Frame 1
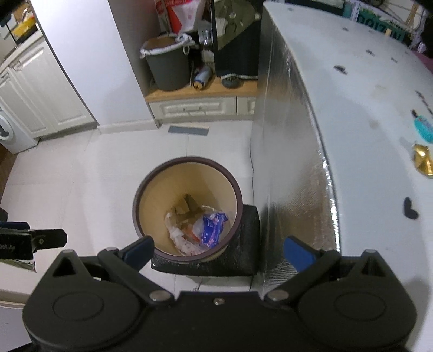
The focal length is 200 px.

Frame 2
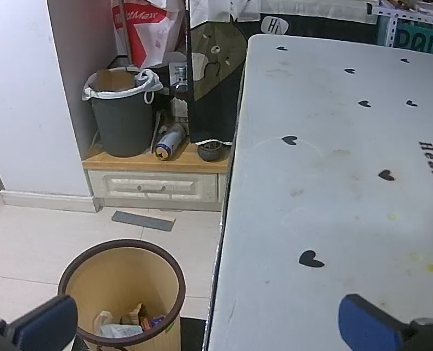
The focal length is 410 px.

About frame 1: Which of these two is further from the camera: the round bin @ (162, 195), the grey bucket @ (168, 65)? the grey bucket
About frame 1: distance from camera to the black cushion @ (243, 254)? 633 millimetres
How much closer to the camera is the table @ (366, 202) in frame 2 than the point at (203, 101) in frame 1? 469 millimetres
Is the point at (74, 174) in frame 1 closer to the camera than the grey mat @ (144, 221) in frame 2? yes
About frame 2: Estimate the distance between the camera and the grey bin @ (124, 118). 1375 millimetres
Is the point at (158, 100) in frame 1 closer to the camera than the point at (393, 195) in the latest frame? no
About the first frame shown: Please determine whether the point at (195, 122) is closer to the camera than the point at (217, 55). no
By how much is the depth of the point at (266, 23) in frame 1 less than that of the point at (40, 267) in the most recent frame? 930 millimetres
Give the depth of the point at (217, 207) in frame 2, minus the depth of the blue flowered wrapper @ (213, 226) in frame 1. 957 millimetres
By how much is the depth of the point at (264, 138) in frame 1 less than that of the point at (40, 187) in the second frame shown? 960 millimetres
